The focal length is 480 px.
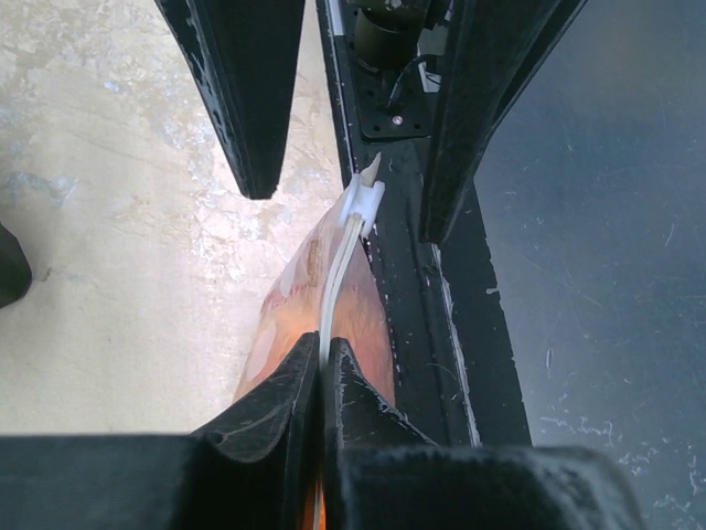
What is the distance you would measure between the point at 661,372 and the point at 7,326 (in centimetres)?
55.0

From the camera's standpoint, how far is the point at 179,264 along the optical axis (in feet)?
1.32

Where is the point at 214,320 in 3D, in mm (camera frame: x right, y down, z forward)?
(-114, 46, 391)

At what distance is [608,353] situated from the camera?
0.42 m

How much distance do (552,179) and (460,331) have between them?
7.32 inches

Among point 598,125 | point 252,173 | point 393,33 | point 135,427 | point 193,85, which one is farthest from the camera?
point 598,125

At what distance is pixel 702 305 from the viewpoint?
1.466ft

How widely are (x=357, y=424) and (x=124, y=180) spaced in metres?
0.41

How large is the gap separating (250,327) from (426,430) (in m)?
0.17

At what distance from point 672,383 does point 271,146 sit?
44.7 centimetres

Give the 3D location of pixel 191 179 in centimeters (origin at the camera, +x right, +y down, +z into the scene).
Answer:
(-14.5, -7.7, 42.7)

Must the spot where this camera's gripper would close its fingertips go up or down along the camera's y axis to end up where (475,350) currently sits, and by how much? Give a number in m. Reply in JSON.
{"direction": "down", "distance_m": 0.048}

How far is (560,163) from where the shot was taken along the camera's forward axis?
0.48 m

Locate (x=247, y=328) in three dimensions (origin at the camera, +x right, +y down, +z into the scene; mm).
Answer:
(-87, 52, 392)

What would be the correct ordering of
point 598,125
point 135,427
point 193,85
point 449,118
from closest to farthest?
point 449,118, point 135,427, point 193,85, point 598,125

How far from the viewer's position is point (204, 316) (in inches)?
15.39

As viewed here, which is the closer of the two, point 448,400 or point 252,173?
point 252,173

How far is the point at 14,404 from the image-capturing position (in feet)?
1.15

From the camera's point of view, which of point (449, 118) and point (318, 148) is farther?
point (318, 148)

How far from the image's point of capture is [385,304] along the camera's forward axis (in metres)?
0.41

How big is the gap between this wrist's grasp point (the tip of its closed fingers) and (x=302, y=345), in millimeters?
19

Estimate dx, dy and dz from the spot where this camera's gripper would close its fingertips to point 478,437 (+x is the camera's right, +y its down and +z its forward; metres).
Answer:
(0.109, 0.114, 0.235)

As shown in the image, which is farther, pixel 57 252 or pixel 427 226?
pixel 57 252

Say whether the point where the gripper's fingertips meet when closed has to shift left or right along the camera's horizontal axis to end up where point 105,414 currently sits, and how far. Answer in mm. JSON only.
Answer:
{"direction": "left", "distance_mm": 180}

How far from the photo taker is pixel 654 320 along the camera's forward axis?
436mm

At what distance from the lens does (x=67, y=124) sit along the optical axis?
1.403ft

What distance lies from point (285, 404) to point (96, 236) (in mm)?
375
